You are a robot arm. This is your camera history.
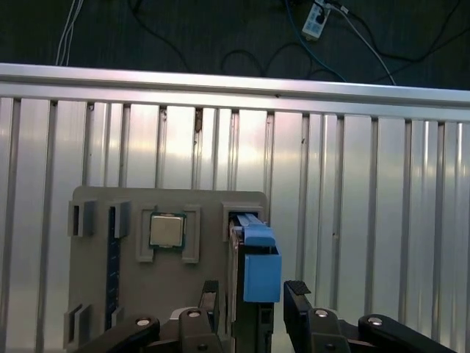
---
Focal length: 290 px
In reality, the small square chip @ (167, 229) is 0.035 m wide.
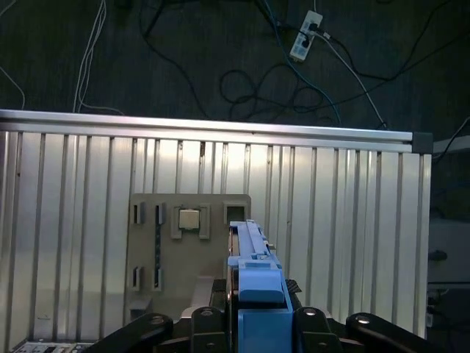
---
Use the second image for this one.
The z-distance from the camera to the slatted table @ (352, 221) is 0.523 m.
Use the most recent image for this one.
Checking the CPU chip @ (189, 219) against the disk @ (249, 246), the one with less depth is the disk.
